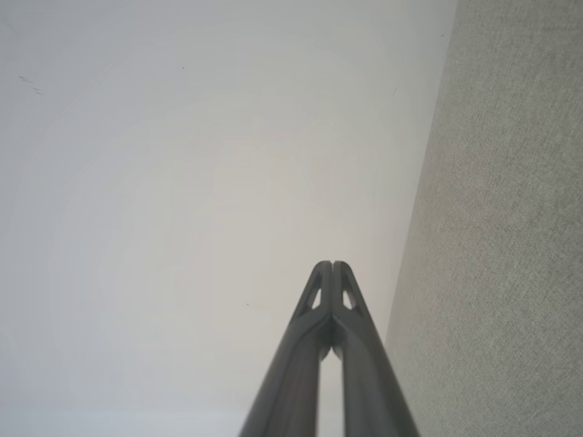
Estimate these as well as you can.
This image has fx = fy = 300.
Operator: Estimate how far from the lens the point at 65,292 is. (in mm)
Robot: Roughly 619 millimetres from the viewpoint.
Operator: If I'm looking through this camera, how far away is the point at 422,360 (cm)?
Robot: 33.7 centimetres or so.
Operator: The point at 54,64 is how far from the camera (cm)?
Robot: About 45.3 centimetres from the camera.
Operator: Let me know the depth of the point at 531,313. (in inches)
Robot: Somewhere near 6.2 inches.
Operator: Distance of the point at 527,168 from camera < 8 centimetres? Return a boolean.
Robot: false
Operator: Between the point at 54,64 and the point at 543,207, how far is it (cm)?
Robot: roughly 60.0 centimetres
